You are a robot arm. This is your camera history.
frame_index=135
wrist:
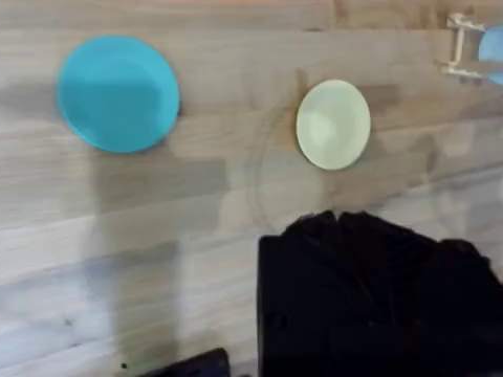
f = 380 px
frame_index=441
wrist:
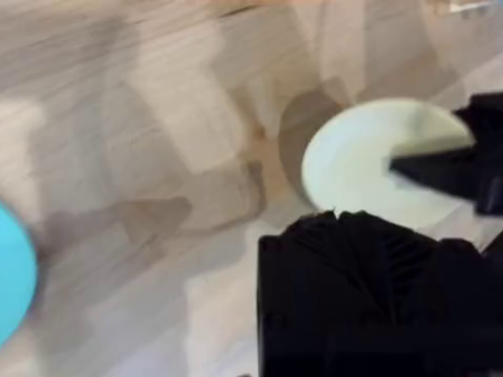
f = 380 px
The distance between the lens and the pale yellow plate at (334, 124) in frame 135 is 0.497 meters.
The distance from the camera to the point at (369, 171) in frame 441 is 0.258 meters.
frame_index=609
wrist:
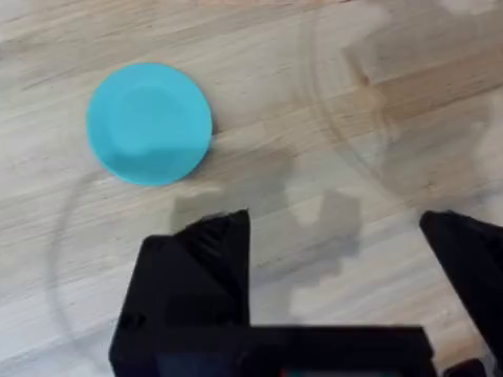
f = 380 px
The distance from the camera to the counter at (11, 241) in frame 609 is 0.349 meters.
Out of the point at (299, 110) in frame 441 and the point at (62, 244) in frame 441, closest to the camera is the point at (62, 244) in frame 441.
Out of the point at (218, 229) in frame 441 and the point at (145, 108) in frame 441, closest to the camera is the point at (145, 108) in frame 441.
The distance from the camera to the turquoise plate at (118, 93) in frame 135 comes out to 0.382 meters.
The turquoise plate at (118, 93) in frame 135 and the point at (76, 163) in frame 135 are 0.081 meters apart.
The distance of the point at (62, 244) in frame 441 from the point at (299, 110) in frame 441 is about 0.192 meters.
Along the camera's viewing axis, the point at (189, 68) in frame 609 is 0.374 meters out.
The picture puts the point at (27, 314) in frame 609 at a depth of 0.351 meters.
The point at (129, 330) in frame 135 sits 0.421 meters from the camera.
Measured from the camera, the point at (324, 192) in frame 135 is 0.510 meters away.
